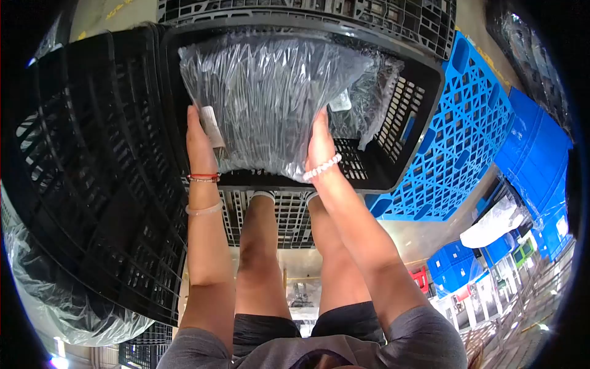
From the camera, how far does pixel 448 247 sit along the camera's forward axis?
6.269 ft

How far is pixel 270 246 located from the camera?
0.487 m

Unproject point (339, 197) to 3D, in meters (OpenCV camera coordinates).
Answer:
(0.074, 0.008, 0.282)

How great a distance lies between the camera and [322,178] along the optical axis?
278mm

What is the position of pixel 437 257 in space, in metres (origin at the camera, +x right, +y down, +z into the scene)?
(2.184, 0.973, 2.080)

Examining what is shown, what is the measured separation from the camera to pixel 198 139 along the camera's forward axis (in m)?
0.250

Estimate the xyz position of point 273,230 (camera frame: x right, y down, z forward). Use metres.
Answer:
(-0.051, 0.112, 0.548)

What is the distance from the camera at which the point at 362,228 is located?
0.943ft

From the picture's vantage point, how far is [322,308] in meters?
0.423

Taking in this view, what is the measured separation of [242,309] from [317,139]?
0.404 meters

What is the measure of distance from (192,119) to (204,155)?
0.193 feet

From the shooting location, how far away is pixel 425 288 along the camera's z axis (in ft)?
7.781

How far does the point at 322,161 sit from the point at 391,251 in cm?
19.2

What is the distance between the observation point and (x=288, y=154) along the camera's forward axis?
1.000 feet

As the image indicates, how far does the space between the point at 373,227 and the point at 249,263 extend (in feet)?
0.960

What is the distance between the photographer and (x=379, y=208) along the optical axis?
104.9 cm
